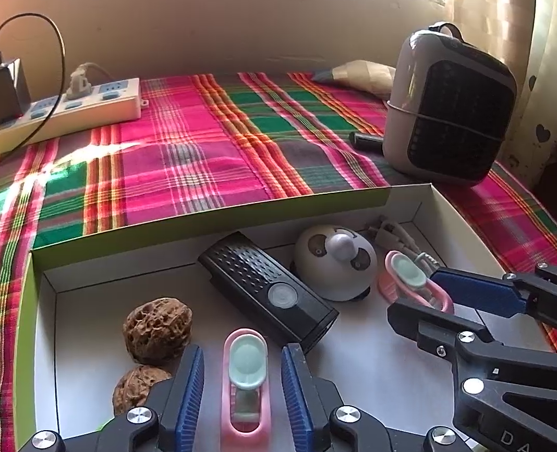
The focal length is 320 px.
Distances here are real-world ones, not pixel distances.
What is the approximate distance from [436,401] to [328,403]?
89 mm

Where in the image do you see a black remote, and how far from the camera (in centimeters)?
(267, 288), 13.7 centimeters

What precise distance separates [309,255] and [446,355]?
84 mm

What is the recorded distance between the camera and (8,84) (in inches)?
8.71

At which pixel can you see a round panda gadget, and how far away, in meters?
(335,262), 0.160 meters

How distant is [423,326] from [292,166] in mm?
166

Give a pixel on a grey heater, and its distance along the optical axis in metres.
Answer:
(450, 105), 0.220 metres

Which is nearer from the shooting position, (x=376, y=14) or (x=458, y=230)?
(x=458, y=230)

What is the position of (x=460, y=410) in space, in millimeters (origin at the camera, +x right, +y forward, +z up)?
(62, 80, -56)

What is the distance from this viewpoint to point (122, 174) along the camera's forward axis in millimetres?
222

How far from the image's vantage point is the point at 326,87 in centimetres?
43.1

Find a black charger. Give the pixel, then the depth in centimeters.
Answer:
(43,121), 24.7 centimeters

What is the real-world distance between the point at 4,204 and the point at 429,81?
0.344 metres

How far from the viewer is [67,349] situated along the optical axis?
0.119 meters

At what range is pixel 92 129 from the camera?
0.275 meters

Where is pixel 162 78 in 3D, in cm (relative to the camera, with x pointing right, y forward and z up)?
(-15.1, 39.2, 20.9)

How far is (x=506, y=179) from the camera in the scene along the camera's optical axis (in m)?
0.338

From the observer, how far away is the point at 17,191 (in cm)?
20.0

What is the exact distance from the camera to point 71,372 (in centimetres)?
11.2

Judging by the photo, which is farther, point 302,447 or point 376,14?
point 376,14

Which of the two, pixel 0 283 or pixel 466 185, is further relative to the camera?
pixel 466 185
